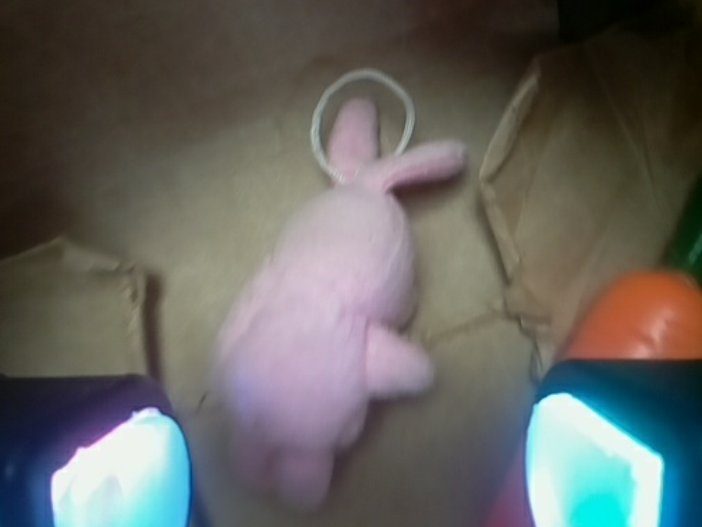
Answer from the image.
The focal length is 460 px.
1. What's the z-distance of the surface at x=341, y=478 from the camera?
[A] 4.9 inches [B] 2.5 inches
A
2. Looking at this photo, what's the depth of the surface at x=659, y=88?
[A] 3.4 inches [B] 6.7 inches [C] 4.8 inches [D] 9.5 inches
C
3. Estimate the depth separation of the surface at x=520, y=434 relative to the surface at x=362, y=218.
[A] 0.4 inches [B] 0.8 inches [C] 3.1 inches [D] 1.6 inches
B
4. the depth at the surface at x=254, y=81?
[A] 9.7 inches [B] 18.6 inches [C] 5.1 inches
C
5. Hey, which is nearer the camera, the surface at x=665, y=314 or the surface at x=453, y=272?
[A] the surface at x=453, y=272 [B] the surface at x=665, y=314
B
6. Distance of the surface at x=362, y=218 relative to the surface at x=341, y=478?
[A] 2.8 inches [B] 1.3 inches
A
